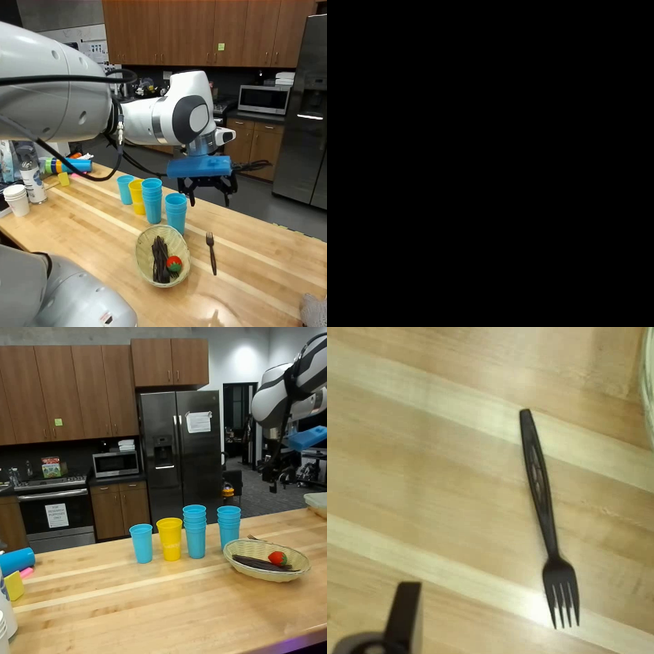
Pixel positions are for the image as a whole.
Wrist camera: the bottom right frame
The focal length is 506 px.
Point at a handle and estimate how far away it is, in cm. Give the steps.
Pixel: (540, 482)
Endpoints: (524, 409), (553, 556)
Size in the image = sqrt((553 - 524)**2 + (556 - 409)**2) = 150 px
True size ~ 11.0 cm
Distance from the camera = focal length * true size / size in the image = 506 * 11.0 / 150 = 37.1 cm
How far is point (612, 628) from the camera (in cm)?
40.5
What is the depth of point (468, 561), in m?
0.41
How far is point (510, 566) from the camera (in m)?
0.40
